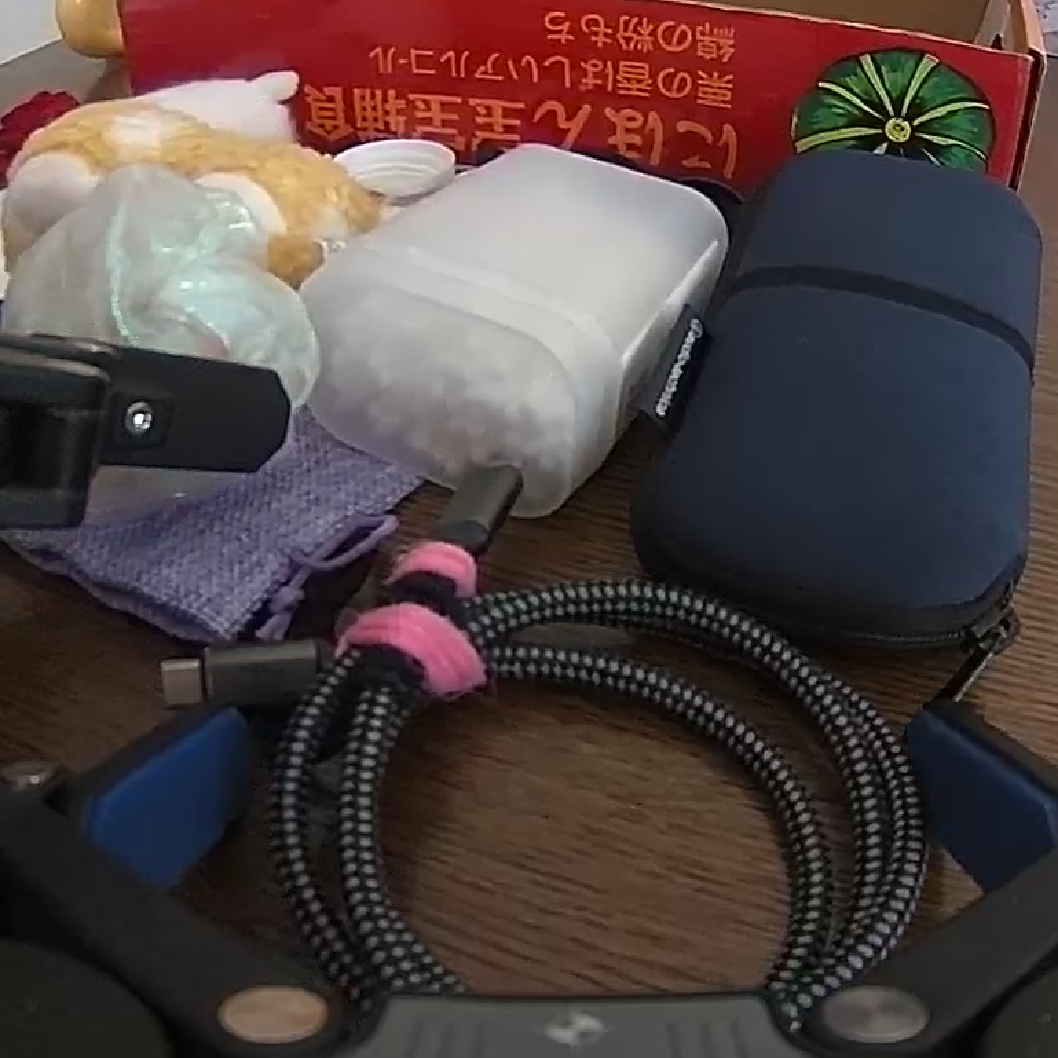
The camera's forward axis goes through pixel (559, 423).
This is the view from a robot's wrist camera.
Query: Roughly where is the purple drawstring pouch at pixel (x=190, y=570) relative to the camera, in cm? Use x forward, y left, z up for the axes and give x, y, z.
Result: (17.3, 6.9, -1.7)
